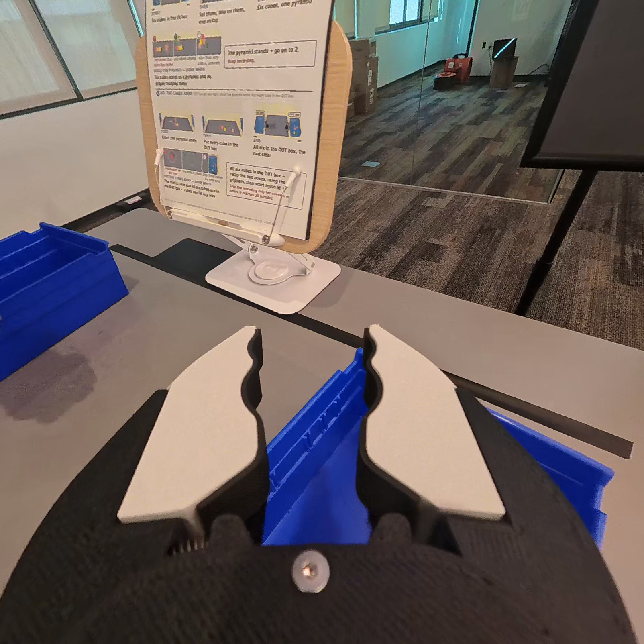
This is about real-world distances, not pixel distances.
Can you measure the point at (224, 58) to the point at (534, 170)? Around 318.2 cm.
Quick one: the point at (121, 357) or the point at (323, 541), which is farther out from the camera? Probably the point at (121, 357).
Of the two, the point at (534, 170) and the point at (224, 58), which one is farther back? The point at (534, 170) is more distant.
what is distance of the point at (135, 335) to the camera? About 51.6 cm.
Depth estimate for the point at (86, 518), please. The depth is 5.7 cm.
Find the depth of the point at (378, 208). It's 251.0 cm away.
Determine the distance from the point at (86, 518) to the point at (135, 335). About 52.7 cm.
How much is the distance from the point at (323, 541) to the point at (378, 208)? Around 249.1 cm.
